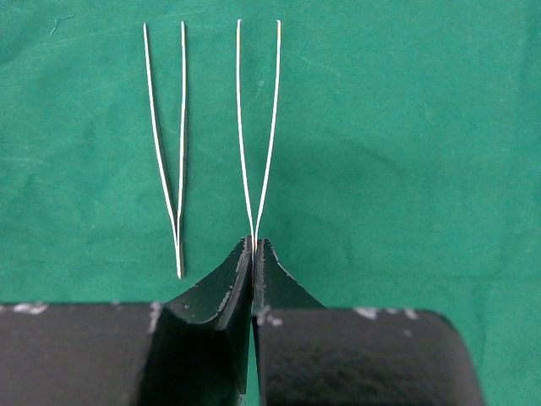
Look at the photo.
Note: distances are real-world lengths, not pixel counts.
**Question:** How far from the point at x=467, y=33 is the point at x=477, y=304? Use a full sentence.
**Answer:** The estimated distance from the point at x=467, y=33 to the point at x=477, y=304 is 151 millimetres.

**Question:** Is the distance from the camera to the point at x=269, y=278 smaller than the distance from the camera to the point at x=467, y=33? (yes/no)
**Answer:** yes

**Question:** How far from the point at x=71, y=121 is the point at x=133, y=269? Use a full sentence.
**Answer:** distance from the point at x=133, y=269 to the point at x=71, y=121 is roughly 90 millimetres

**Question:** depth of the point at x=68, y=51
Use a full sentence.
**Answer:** The camera is separated from the point at x=68, y=51 by 180 millimetres.

